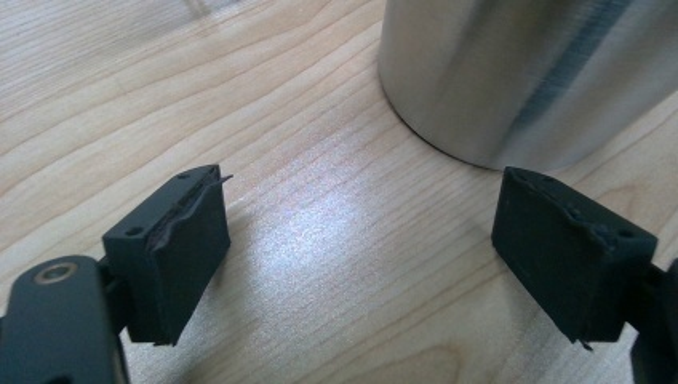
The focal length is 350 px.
(1) Of the two, the point at x=18, y=138 and the point at x=131, y=298, which one is farther back?
Solution: It would be the point at x=18, y=138.
(2) How much more depth does the point at x=109, y=220 have than the point at x=592, y=103 in m?
Solution: The point at x=109, y=220 is farther by 0.02 m.
(3) How far away from the viewer does the point at x=448, y=172 sit in m?
Solution: 0.11 m or so.
(4) Is the point at x=199, y=287 located more distant from the camera compared to the point at x=80, y=240?
Solution: No
(5) Give me the direct distance from the point at x=109, y=220 to the point at x=199, y=287. Use m.
Solution: 0.05 m
